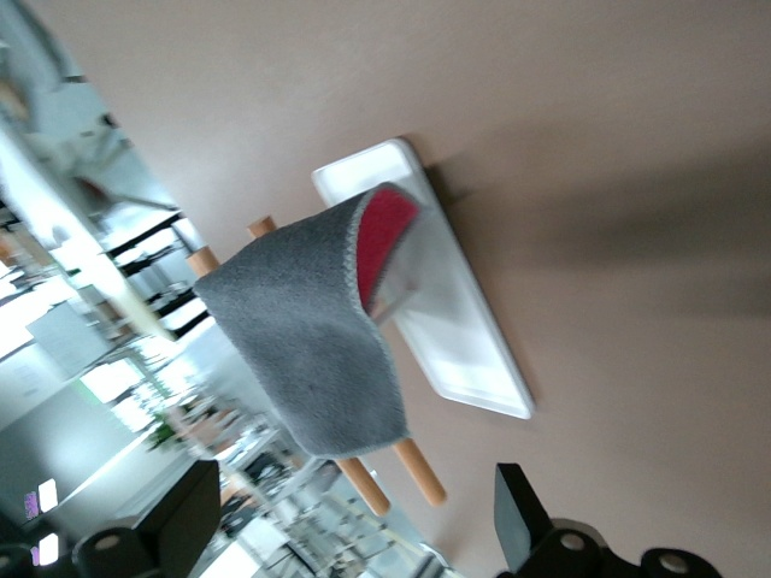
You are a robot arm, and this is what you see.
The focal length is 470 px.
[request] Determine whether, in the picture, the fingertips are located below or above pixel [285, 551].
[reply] above
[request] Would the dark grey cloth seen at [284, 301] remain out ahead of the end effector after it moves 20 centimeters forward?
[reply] nope
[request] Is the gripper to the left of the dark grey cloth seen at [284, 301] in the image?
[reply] nope
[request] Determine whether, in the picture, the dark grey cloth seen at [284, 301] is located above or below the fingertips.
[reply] above
